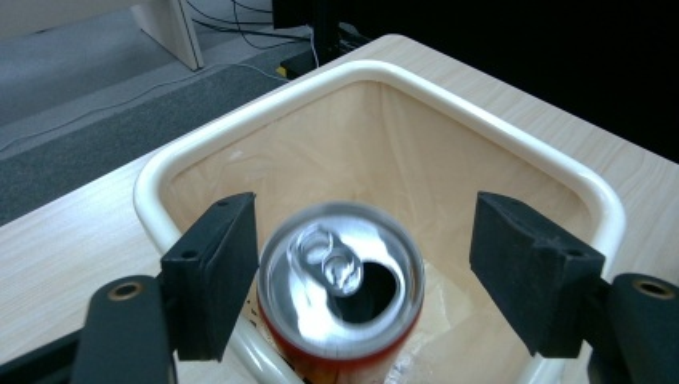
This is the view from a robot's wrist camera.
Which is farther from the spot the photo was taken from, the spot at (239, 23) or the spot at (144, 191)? My answer is the spot at (239, 23).
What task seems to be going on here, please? Putting a can in a bin
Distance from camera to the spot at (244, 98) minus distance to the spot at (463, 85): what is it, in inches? 38.9 inches more distance.
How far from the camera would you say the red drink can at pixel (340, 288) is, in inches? Approximately 4.3 inches.
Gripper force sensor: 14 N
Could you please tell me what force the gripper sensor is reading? The gripper force sensor is reading 14 N.
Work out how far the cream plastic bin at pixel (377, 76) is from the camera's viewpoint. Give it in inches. The camera is 8.0 inches from the cream plastic bin at pixel (377, 76).
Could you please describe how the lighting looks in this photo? The bin and can are lit well enough to see clearly, while the upper right of the photo is very dark.
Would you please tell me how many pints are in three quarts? There are six pints in three quarts.
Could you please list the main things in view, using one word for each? Can, bin, gripper, table, cables, floor
